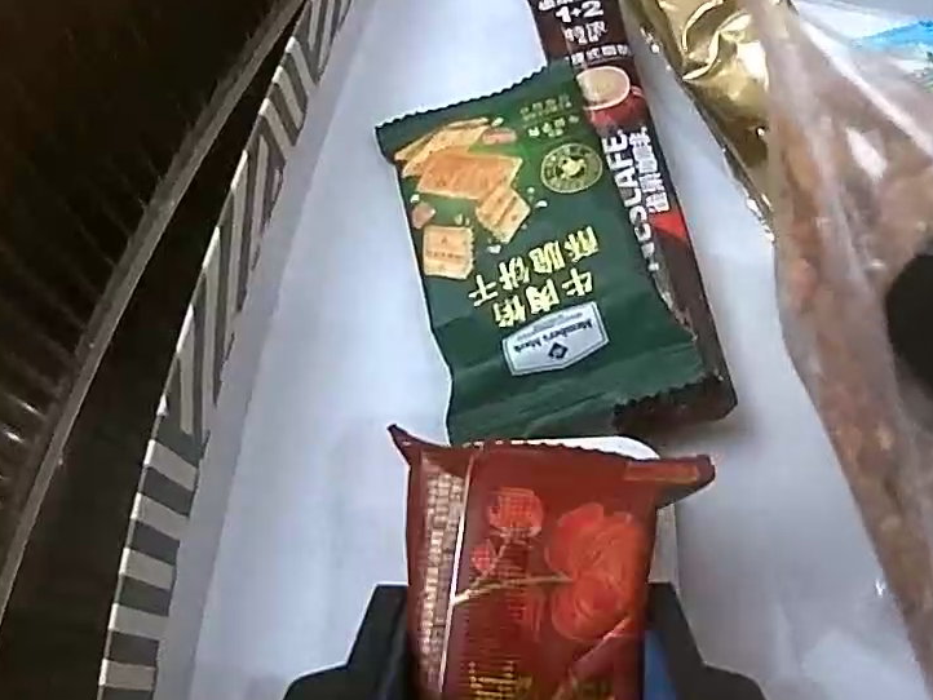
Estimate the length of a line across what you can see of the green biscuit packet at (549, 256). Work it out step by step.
True span ≈ 4.8 cm
Edge pixels: (426, 300), (631, 227)
Apparent span = √((631 - 426)² + (300 - 227)²) = 218 px
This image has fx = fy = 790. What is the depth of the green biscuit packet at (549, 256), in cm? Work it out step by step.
Distance = focal length × true span / apparent span = 790 × 4.8 / 218 = 17.4 cm
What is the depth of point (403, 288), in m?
0.183
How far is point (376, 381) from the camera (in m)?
0.175
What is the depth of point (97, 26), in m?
0.351
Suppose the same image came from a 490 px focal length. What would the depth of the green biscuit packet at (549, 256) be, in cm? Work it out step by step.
Distance = focal length × true span / apparent span = 490 × 4.8 / 218 = 10.8 cm
